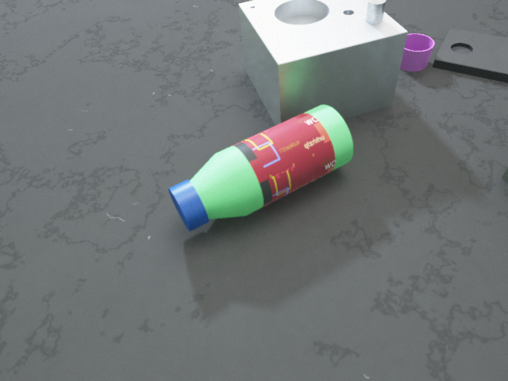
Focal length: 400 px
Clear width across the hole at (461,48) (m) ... 0.019 m
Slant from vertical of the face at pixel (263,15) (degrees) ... 90°
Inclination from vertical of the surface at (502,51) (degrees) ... 90°
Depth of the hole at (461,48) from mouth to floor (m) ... 0.004 m
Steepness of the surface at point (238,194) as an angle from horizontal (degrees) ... 63°
